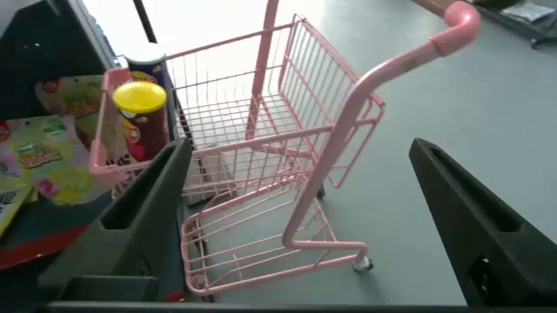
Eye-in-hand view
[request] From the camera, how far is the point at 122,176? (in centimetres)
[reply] 43.7
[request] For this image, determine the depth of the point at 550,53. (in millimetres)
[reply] 2034
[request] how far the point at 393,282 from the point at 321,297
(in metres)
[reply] 0.278
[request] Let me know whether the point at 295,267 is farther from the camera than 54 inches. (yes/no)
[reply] No.
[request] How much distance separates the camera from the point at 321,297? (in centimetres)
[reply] 100.9
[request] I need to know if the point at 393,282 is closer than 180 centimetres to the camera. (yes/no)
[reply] Yes.
